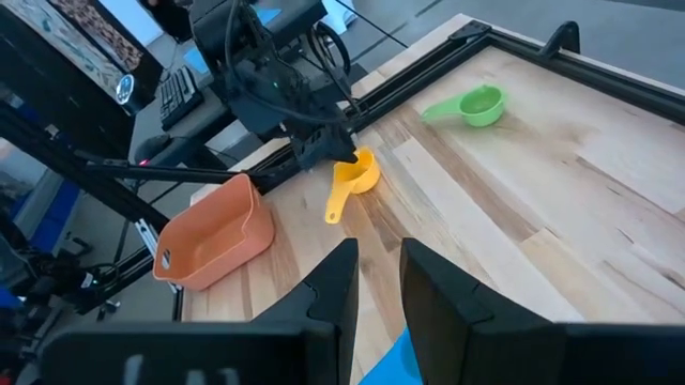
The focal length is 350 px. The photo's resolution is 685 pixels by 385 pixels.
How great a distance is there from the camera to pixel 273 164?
0.739 metres

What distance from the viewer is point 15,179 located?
8.373ft

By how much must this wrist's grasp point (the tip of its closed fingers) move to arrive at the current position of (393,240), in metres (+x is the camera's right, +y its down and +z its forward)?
(0.054, 0.043, 0.374)

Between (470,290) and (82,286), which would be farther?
(82,286)

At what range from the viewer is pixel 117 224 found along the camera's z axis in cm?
324.8

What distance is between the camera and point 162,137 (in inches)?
38.91

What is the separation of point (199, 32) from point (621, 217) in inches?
20.13

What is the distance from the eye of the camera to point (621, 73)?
1.517 ft

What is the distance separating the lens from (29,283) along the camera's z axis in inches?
25.08

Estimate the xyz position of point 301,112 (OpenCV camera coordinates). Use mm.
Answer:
(-60, -109, 454)

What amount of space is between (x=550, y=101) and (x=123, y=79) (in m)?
1.772

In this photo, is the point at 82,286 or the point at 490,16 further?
the point at 490,16

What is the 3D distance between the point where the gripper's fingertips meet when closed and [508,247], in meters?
0.339

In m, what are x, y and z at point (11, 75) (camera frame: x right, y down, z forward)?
(-2.963, -1.065, 3.039)

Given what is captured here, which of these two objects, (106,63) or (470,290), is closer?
(470,290)

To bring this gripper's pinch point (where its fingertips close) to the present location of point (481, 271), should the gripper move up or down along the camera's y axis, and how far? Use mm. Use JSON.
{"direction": "down", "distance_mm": 67}

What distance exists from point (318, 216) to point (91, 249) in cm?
346.7

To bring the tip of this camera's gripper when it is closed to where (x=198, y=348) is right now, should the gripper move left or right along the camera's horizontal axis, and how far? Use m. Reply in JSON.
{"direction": "left", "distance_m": 0.025}

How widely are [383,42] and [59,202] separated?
2821mm

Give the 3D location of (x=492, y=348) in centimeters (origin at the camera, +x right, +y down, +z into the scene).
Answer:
(2.4, 2.5, 5.6)

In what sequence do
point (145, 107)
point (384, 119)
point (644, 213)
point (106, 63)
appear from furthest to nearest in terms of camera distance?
point (106, 63)
point (145, 107)
point (384, 119)
point (644, 213)

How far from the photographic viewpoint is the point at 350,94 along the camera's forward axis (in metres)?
0.505

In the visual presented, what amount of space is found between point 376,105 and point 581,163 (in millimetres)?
387

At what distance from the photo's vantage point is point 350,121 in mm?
692

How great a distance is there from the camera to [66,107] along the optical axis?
3.358 m

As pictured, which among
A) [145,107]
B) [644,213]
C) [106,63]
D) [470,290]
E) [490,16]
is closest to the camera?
[470,290]

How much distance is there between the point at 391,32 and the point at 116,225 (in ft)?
10.177
